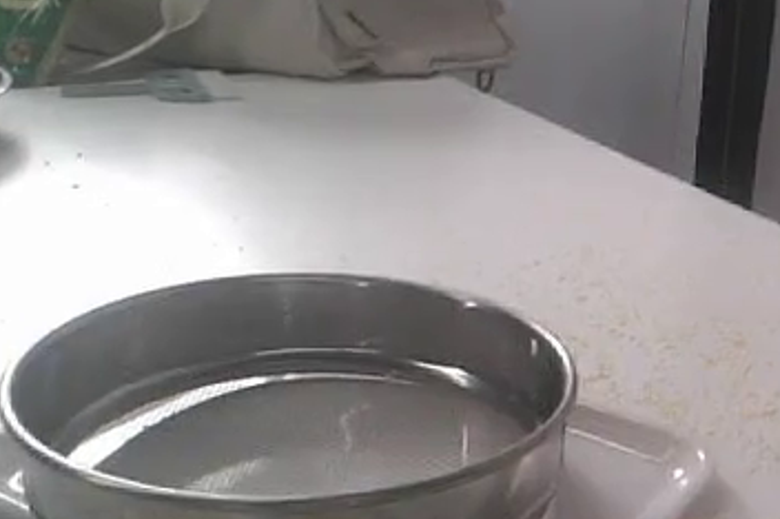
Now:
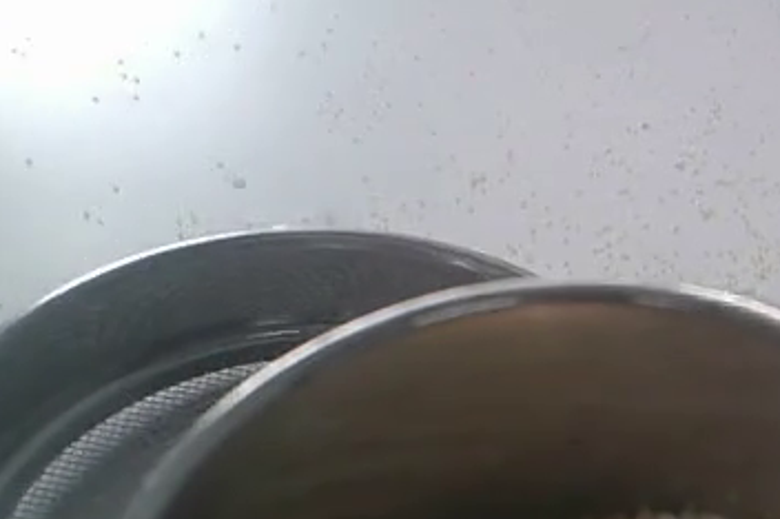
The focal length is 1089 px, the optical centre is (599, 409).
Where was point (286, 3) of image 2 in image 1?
[286, 222]
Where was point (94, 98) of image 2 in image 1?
[147, 270]
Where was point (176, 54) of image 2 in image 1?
[206, 248]
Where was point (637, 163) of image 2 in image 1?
[538, 283]
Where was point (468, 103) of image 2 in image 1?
[415, 261]
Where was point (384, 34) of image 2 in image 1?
[355, 233]
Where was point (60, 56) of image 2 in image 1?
[125, 253]
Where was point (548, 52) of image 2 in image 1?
[475, 235]
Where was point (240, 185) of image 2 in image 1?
hidden
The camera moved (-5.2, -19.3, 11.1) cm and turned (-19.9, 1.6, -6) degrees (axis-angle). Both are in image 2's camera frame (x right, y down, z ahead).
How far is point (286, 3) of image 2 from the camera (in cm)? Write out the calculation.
Same point in image 1: (286, 222)
Lens distortion: small
With the camera's turn undone = (286, 222) rotated by (19.9, -1.6, 6) degrees = (252, -255)
Shift in y = -255 - 3 = -258 px
Pixels from centre = -255 - 409 = -664 px
Depth = (focal length · move down - pixels from centre · move ahead) / shift = (1089 · (-19.3) - (-664) · 11.1) / (-258) = (-21017.7 - (-7370.4)) / (-258) = -13647.3 / (-258) = 52.9 cm
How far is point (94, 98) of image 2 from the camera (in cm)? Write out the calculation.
Same point in image 1: (147, 270)
Lens distortion: small
With the camera's turn undone = (147, 270) rotated by (19.9, -1.6, 6) degrees = (93, -212)
Shift in y = -212 - 98 = -310 px
Pixels from centre = -212 - 409 = -621 px
Depth = (focal length · move down - pixels from centre · move ahead) / shift = (1089 · (-19.3) - (-621) · 11.1) / (-310) = (-21017.7 - (-6893.1)) / (-310) = -14124.6 / (-310) = 45.6 cm
